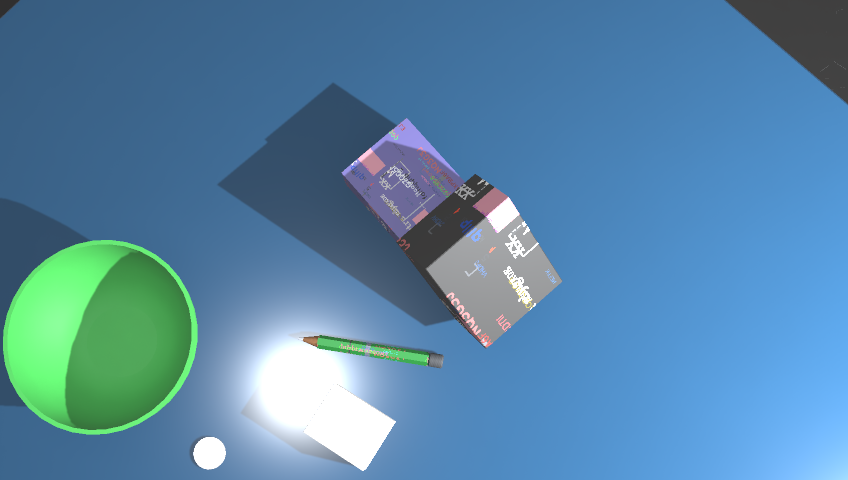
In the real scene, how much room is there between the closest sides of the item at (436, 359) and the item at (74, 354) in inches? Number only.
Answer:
2.8
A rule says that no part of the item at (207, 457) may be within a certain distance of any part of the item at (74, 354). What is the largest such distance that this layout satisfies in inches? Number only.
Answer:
1.6
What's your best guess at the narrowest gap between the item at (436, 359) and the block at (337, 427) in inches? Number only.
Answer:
0.9
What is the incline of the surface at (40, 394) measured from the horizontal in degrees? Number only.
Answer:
70
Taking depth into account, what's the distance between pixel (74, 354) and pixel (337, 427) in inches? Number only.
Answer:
7.8
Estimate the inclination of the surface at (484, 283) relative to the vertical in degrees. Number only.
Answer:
46
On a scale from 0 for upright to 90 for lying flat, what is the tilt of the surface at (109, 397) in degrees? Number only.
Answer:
50
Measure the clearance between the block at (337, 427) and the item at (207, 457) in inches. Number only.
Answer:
2.4
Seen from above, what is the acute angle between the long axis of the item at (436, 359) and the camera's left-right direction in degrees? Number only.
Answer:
9
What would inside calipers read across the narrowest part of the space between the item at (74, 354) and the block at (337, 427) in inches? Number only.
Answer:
3.4
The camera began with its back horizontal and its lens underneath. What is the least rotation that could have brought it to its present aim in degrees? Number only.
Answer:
10
